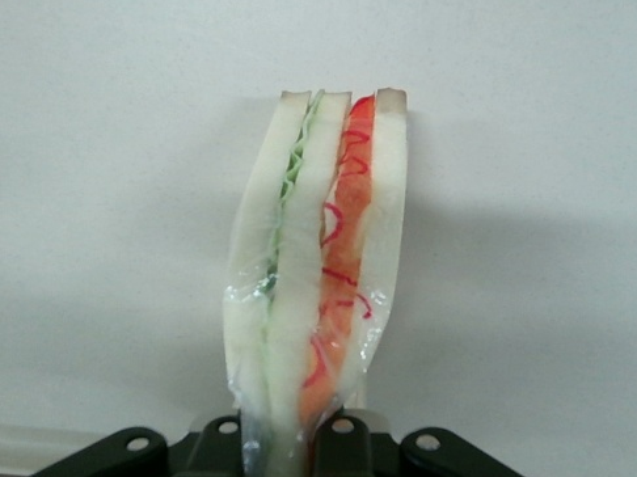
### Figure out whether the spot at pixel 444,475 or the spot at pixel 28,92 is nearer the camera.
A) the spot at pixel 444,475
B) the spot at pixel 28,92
A

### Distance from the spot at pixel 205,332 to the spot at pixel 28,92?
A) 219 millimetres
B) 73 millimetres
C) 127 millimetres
C

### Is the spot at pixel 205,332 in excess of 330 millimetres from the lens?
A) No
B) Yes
A

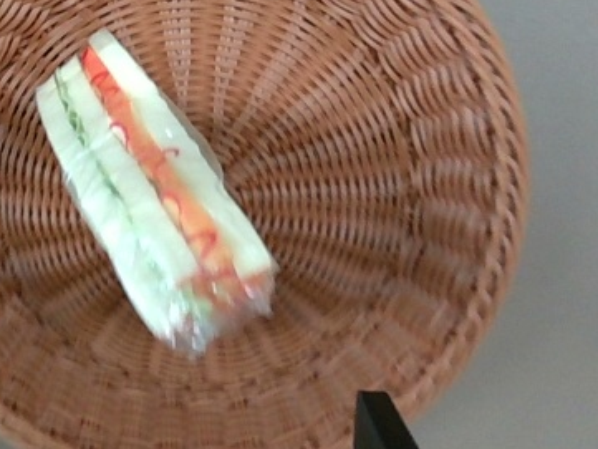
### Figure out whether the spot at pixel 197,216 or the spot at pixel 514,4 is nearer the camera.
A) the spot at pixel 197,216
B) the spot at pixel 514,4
A

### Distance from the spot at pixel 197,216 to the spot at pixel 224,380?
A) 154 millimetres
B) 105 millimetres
A

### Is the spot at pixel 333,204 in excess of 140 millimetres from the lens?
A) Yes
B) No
A

